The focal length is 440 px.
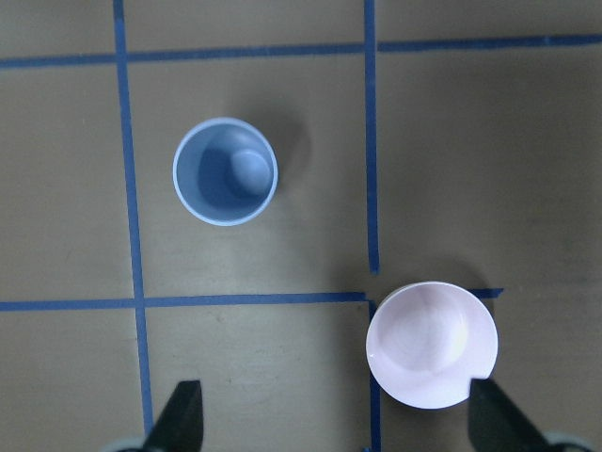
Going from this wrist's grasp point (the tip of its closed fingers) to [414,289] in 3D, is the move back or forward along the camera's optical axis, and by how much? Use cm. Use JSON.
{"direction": "forward", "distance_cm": 26.4}

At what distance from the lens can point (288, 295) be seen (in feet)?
1.442

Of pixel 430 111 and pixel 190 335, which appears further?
pixel 190 335

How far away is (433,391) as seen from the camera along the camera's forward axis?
41.4 centimetres

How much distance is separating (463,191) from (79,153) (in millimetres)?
379

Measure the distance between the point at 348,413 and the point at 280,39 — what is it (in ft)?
1.248

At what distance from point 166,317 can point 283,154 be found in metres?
0.205

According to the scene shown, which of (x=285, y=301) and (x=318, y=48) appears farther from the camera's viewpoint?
(x=285, y=301)

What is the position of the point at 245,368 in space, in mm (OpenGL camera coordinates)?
(-62, -148, -449)

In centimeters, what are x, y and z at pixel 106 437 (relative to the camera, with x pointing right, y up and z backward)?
(-21.1, -22.5, -46.1)

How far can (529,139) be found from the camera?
418mm

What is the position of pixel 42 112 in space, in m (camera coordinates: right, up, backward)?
(-0.257, 0.111, -0.426)

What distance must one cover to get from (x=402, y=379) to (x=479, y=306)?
0.342 ft

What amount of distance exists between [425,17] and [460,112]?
94 millimetres

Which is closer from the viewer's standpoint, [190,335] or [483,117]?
[483,117]

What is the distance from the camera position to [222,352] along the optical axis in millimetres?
448

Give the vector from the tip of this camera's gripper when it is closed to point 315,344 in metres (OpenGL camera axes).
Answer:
(-0.001, -0.063, -0.284)

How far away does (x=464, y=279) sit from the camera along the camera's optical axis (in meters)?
0.434

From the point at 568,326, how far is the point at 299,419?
11.40 inches

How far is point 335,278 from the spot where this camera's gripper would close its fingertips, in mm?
277

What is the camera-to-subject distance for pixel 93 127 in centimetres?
42.6

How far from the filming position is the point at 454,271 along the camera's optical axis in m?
0.433

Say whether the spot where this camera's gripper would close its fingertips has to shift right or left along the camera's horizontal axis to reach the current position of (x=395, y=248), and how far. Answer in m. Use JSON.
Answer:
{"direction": "right", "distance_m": 0.078}

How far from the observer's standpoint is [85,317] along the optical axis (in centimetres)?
44.7

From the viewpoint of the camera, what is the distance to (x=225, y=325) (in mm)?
445
